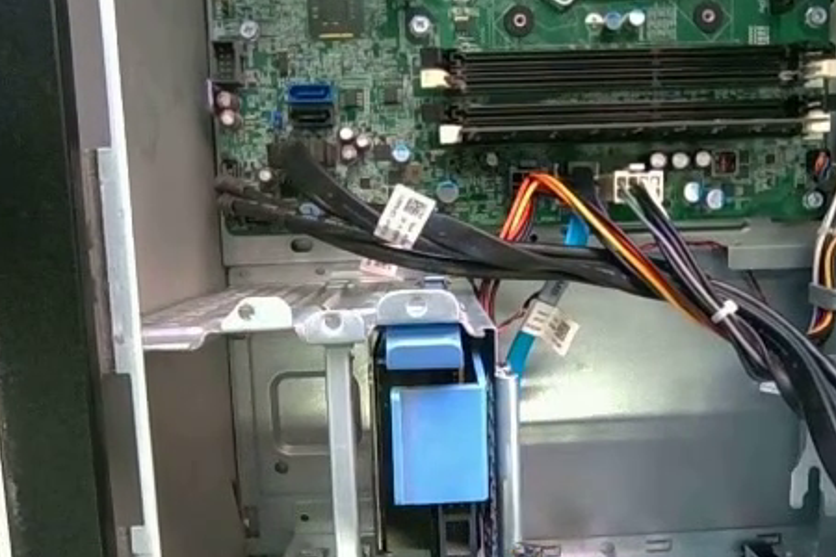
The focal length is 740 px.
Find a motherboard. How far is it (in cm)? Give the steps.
Position in the image: (467, 19)
Endpoints: (210, 39), (829, 39)
Size in the image = 829 - 210 = 619 px
Real size ~ 24.4 cm
Depth = focal length * real size / size in the image = 740 * 24.4 / 619 = 29.2 cm
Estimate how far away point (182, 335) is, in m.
0.161
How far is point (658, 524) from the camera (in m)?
0.331
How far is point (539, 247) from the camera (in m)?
0.240
